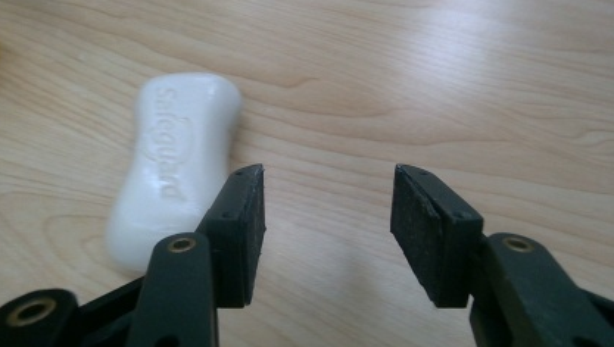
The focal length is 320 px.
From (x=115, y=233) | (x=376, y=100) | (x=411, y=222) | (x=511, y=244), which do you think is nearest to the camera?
(x=511, y=244)

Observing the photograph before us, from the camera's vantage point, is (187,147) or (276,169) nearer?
(187,147)

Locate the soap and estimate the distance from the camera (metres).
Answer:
(175,158), 0.123 metres

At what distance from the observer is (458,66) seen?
7.50 inches

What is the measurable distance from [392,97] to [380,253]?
0.289 ft

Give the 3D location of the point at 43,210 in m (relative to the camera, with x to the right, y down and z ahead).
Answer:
(-0.120, 0.017, 0.143)

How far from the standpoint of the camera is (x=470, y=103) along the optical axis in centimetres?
17.8

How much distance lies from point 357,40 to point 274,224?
127 mm

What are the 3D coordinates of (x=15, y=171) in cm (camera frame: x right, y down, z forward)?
(-14.1, -0.1, 15.2)

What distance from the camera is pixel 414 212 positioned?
0.089 metres

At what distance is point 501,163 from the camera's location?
6.31 inches

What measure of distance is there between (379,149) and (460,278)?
9.5 centimetres

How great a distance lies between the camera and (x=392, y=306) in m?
0.128

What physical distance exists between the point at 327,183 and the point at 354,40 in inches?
3.94

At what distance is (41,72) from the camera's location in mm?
181

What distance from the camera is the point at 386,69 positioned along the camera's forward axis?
0.616 feet

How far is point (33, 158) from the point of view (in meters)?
0.155

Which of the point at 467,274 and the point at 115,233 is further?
the point at 115,233
